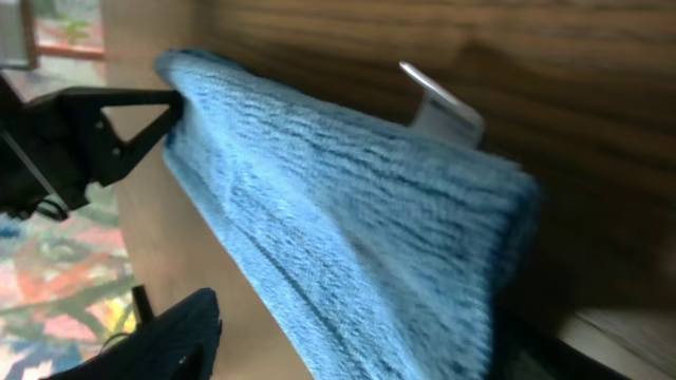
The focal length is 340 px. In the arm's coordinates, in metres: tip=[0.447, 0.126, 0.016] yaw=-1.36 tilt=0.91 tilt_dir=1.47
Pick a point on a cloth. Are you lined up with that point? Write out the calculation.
Cloth: at (370, 217)
Where the gripper would land if lowered vertically: (365, 300)
Gap right in the image ≈ 0.009 m
Gap up in the image ≈ 0.029 m
Image right, in the arm's axes = (cos(yaw), sin(yaw)) = (cos(-1.36), sin(-1.36)) = (0.209, -0.978)
Image up, in the arm's axes = (-sin(yaw), cos(yaw)) = (0.978, 0.209)
Move = gap right × image right + gap up × image up = 0.009 × (0.209, -0.978) + 0.029 × (0.978, 0.209) = (0.030, -0.003) m
Target = tip + move = (0.447, 0.126) + (0.030, -0.003) = (0.477, 0.123) m
Distance to move = √(0.030² + (-0.003)²) = 0.030 m
Lined up (within 0.02 m)? 0.030 ≥ 0.02, so no
